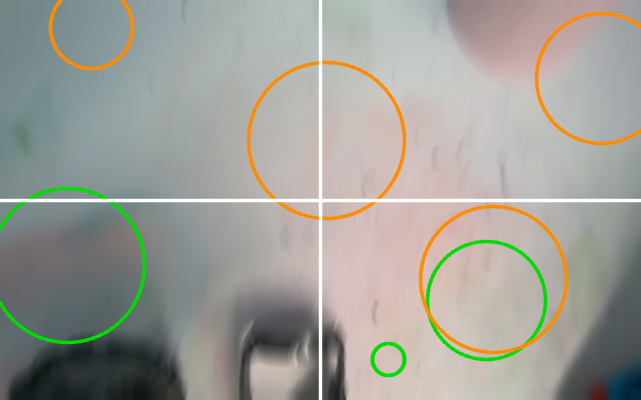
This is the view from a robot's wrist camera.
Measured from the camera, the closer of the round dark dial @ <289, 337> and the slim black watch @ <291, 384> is the round dark dial.
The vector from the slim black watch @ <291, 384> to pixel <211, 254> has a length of 3 inches.
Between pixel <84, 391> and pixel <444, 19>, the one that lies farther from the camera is pixel <444, 19>.
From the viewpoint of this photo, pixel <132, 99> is 8 inches away.
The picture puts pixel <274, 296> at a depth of 7 inches.
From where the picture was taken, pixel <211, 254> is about 8 inches away.
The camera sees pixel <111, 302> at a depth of 7 inches.
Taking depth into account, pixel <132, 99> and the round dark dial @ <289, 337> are 6 inches apart.
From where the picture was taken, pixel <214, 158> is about 8 inches away.
